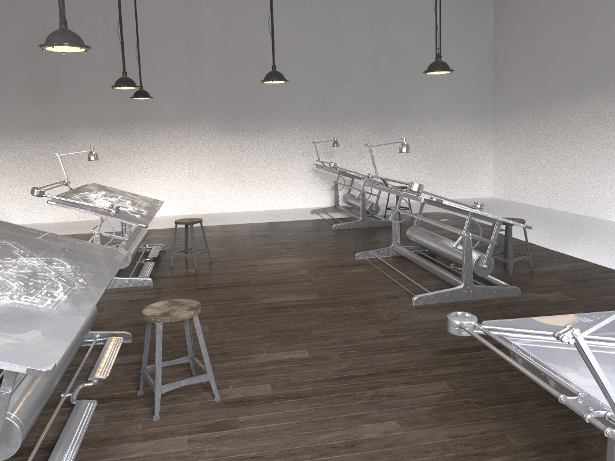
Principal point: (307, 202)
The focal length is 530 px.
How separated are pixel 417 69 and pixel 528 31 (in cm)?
212

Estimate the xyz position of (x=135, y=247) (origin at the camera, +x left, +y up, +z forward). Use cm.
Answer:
(184, -47, 569)

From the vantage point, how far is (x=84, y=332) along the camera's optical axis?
10.7 ft

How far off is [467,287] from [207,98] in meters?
6.99

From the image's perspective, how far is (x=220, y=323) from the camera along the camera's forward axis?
4130mm

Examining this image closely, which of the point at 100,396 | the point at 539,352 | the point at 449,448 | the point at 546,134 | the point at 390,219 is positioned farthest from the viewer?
the point at 546,134

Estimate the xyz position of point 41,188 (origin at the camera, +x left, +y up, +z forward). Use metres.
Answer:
(2.56, 0.14, 5.12)

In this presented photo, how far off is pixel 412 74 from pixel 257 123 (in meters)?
3.30

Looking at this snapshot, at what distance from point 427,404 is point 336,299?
188cm

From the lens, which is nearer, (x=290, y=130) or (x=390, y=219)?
(x=390, y=219)

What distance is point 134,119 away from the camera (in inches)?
388

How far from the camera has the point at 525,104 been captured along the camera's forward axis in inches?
395

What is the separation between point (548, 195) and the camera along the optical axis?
952cm

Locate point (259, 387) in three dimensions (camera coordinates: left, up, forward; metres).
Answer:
(0.27, -1.06, 3.05)

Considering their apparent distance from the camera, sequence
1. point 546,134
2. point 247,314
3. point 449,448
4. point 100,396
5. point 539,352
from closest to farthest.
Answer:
point 539,352, point 449,448, point 100,396, point 247,314, point 546,134

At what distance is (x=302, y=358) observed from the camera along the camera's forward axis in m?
3.43

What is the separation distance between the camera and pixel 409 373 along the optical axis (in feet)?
10.4

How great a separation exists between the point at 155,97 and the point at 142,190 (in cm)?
176

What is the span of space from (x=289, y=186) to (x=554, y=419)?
8.21 metres

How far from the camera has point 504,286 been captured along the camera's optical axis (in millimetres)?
4583

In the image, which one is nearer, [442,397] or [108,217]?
[442,397]

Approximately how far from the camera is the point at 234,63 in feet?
33.1

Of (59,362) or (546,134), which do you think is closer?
(59,362)
